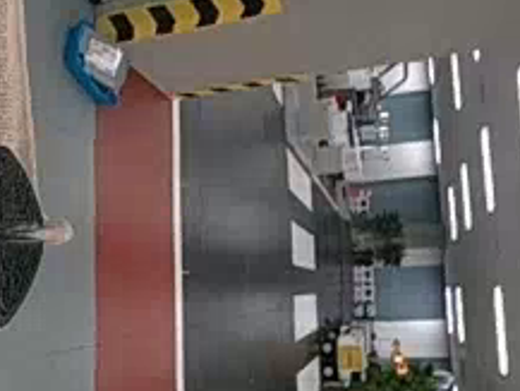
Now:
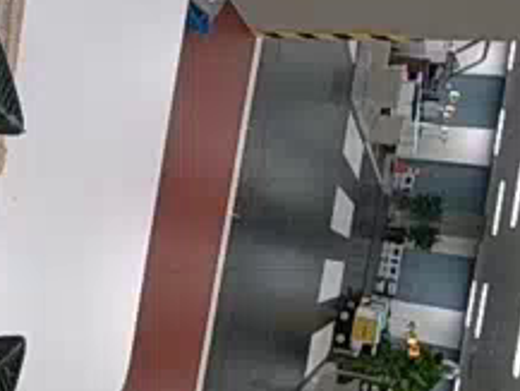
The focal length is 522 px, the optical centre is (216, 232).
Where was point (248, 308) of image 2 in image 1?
[219, 361]
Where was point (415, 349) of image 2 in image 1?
[403, 366]
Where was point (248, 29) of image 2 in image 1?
[161, 94]
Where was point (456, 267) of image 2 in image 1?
[428, 277]
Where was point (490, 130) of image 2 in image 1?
[428, 142]
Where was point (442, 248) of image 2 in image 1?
[410, 261]
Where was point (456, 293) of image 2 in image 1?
[433, 302]
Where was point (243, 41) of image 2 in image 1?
[158, 106]
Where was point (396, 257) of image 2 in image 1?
[369, 279]
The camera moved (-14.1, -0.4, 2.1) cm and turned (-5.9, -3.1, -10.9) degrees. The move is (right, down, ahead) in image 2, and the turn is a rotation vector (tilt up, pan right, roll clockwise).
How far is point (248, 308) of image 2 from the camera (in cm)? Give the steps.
In image 1: (219, 361)
Lens distortion: small
Corrected for the turn = (219, 361) rotated by (5.9, 3.1, 10.9) degrees = (228, 306)
Shift in x = 228 - 248 = -20 px
Pixels from centre = 228 - 216 = 12 px
Depth = (focal length * move right - pixels from centre * move ahead) / shift = (522 * (-14.1) - 12 * 2.1) / (-20) = (-7360.2 - 25.2) / (-20) = -7385.4 / (-20) = 369.3 cm
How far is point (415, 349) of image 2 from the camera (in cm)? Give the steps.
In image 1: (403, 366)
Lens distortion: small
Corrected for the turn = (403, 366) rotated by (5.9, 3.1, 10.9) degrees = (407, 347)
Shift in x = 407 - 415 = -8 px, too small to triangulate
Depth by eye ~ 855.1 cm
